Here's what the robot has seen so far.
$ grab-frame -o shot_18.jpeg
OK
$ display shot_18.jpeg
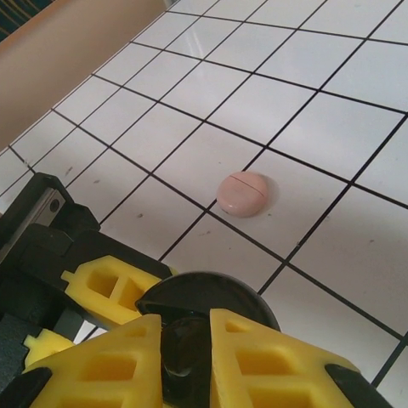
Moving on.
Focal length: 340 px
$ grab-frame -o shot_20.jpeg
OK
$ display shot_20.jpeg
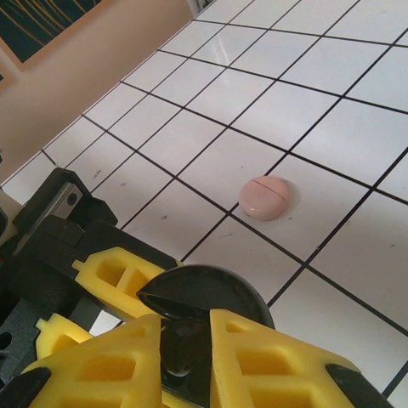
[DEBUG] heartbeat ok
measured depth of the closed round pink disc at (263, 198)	0.335 meters
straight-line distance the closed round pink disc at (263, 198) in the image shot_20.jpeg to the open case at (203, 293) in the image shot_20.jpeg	0.250 meters
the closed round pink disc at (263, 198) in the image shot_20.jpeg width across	0.057 meters
